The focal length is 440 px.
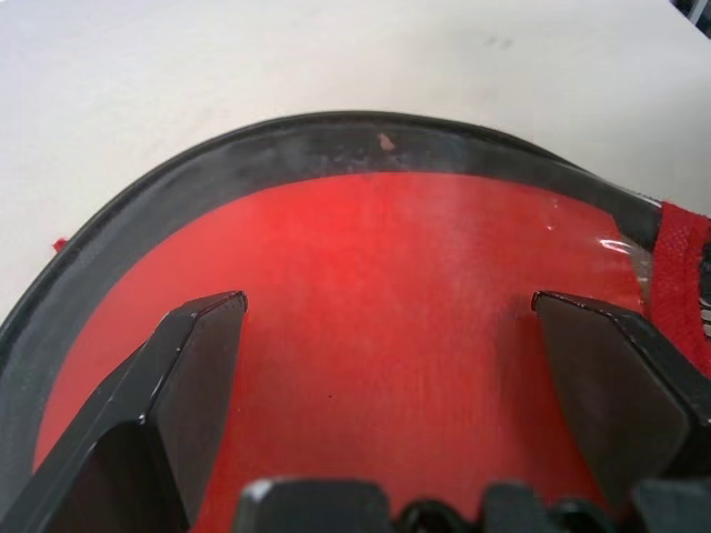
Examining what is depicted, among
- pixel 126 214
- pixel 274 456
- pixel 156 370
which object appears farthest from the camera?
pixel 126 214

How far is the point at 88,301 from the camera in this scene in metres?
0.112

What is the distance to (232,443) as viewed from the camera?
0.092 meters

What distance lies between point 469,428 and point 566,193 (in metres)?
0.078

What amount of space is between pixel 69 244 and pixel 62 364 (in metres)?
0.035

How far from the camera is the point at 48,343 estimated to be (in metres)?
0.105

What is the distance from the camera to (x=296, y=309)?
0.364 feet

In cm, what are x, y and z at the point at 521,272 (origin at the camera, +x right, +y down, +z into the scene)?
(4.3, 0.0, 11.6)

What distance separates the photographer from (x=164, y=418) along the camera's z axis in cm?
6.1

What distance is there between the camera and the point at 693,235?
11.5cm

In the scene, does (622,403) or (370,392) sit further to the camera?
(370,392)

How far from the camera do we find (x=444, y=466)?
0.294 ft

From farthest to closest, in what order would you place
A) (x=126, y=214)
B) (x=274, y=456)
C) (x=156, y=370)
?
(x=126, y=214), (x=274, y=456), (x=156, y=370)

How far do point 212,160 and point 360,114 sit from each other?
0.054 m

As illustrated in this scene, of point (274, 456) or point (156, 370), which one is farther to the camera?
point (274, 456)

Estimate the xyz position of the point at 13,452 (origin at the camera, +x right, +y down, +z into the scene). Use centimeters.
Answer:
(-7.4, 3.9, 9.2)

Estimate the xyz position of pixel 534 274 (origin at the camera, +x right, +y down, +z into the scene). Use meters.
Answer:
(0.047, 0.001, 0.115)

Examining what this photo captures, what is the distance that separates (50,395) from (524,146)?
0.151 meters

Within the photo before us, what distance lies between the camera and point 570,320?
0.291 feet

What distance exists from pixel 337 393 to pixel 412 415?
0.057 feet

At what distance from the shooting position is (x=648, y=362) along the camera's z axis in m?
0.066

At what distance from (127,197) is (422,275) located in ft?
0.296

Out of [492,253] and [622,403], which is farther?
[492,253]
